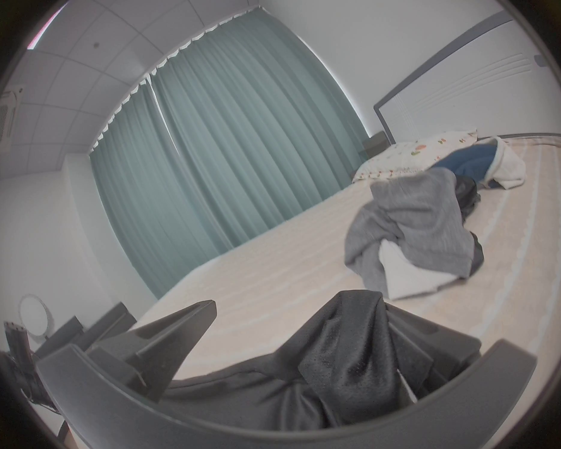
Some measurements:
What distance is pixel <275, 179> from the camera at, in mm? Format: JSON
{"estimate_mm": 1368}

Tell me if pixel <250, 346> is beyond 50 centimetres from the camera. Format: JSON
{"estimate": false}

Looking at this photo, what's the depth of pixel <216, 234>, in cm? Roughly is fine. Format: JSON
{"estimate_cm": 150}

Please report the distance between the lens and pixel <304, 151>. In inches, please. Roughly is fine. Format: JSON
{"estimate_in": 51}

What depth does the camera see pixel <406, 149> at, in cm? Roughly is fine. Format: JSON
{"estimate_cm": 59}

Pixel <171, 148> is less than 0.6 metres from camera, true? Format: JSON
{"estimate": false}

